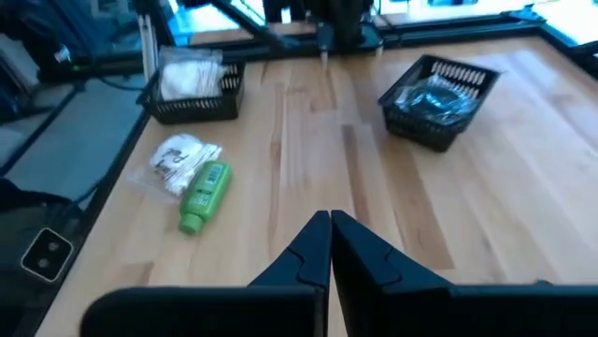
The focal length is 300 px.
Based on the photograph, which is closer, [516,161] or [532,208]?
[532,208]

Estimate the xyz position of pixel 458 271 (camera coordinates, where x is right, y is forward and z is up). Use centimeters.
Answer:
(14.6, 28.9, -9.9)

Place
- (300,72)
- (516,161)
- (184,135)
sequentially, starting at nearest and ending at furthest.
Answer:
(516,161) < (184,135) < (300,72)

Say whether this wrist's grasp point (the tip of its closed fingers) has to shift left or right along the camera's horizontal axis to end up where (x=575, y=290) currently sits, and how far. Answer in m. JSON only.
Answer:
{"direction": "right", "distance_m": 0.021}

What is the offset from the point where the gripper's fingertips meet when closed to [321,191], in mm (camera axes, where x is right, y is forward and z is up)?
(9, 262, -9)

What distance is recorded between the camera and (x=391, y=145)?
41.5cm

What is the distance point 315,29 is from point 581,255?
601mm

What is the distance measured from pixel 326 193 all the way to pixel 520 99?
1.124 feet

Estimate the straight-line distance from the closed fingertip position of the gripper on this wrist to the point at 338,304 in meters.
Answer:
0.201

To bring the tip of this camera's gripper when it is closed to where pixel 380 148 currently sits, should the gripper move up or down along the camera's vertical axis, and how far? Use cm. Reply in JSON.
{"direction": "up", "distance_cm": 4.6}

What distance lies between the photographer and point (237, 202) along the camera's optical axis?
0.370m

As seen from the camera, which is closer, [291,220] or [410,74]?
[291,220]

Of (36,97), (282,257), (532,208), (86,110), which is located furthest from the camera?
(36,97)

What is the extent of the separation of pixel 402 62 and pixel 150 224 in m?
0.492

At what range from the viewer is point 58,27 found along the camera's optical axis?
1.951ft

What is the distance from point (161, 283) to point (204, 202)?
0.092 meters

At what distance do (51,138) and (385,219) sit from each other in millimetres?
2284

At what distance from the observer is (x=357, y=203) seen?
354 mm

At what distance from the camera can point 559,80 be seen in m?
0.482

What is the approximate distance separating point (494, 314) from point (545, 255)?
338 mm

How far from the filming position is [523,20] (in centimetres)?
59.4

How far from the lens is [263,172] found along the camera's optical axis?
401 mm

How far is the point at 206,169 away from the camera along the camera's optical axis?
378mm

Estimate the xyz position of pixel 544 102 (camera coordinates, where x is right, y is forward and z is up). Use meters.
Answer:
(0.355, 0.448, 0.099)

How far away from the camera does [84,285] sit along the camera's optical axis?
31.2 centimetres

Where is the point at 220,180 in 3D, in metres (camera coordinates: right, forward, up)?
(-0.104, 0.369, -0.014)

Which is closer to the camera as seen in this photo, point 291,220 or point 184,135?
point 291,220
